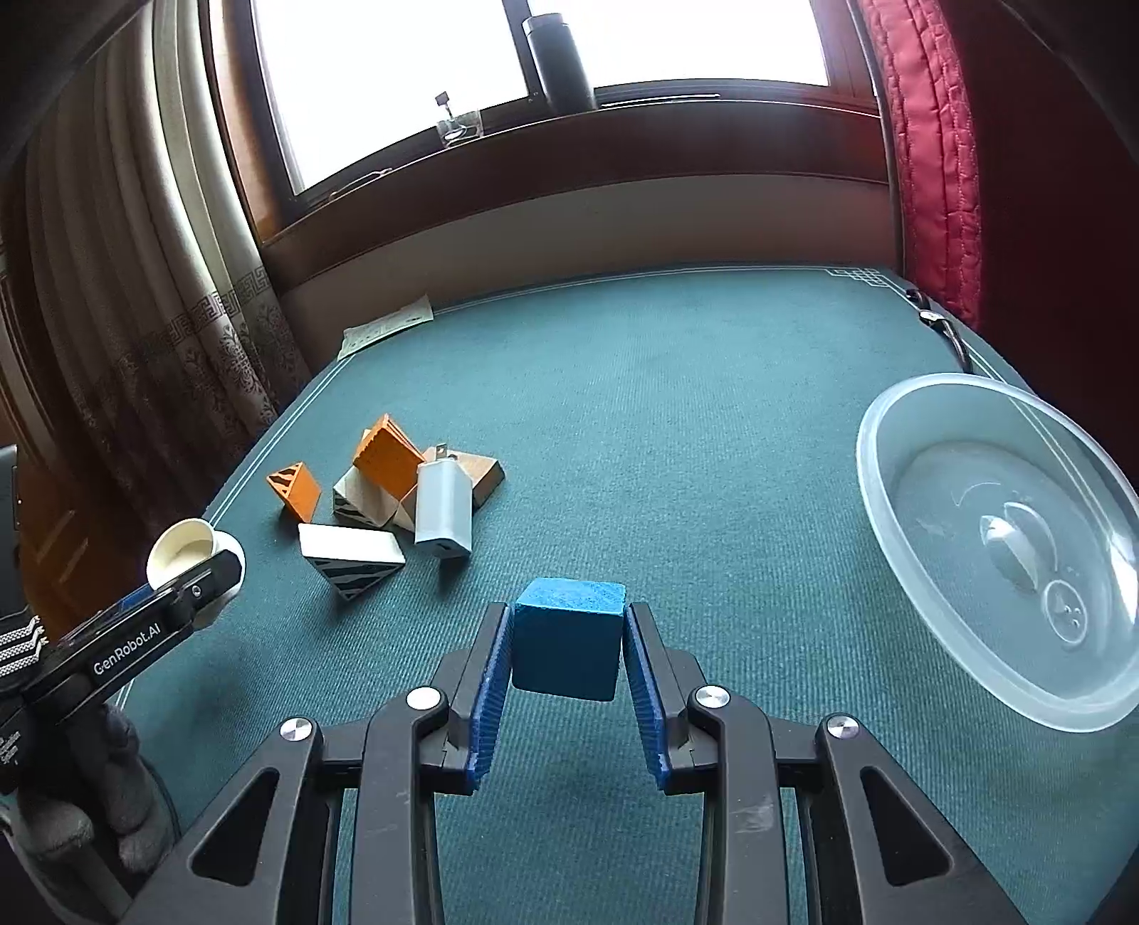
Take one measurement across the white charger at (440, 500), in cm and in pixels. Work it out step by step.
Physical span ≈ 3.0 cm
Edges: (415, 500), (472, 501)
Apparent span = sqrt((472 - 415)^2 + (501 - 500)^2) = 57 px
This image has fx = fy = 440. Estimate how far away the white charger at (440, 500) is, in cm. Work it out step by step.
Depth = focal length * physical span / apparent span = 440 * 3.0 / 57 = 23.2 cm
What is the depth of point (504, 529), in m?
0.235
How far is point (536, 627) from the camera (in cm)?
11.4
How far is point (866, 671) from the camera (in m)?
0.135
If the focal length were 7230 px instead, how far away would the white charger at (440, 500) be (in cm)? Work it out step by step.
Depth = focal length * physical span / apparent span = 7230 * 3.0 / 57 = 380.5 cm
